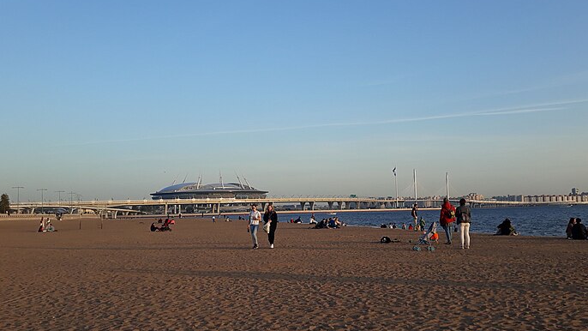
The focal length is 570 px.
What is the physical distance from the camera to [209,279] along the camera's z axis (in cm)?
1140

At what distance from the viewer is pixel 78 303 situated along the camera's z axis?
29.5ft

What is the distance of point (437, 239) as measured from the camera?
21.7 meters

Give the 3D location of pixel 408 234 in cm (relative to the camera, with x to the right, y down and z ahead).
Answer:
(569, 344, 2849)

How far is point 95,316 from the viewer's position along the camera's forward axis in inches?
311

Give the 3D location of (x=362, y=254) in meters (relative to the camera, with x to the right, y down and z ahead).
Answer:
(1.99, 2.59, 16.70)

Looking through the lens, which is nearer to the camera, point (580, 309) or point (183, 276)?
point (580, 309)

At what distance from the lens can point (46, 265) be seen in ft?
50.2

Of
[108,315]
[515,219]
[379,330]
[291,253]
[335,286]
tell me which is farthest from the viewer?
[515,219]

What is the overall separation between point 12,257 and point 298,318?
14.0 meters

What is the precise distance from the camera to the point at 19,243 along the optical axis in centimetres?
2590

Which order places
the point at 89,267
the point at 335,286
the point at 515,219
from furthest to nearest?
the point at 515,219, the point at 89,267, the point at 335,286

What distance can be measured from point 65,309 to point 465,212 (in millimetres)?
12065

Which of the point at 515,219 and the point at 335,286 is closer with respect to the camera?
the point at 335,286

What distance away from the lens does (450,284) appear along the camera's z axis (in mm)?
9962

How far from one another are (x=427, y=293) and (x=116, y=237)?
2486 cm

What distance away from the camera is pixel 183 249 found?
20.0m

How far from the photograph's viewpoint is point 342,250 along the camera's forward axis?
59.8ft

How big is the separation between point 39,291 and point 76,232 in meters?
30.0

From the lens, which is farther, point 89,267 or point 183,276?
point 89,267

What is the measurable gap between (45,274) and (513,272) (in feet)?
33.4

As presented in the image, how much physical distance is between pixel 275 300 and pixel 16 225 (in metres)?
57.2

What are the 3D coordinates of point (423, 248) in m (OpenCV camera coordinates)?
(3.95, 2.52, 17.39)
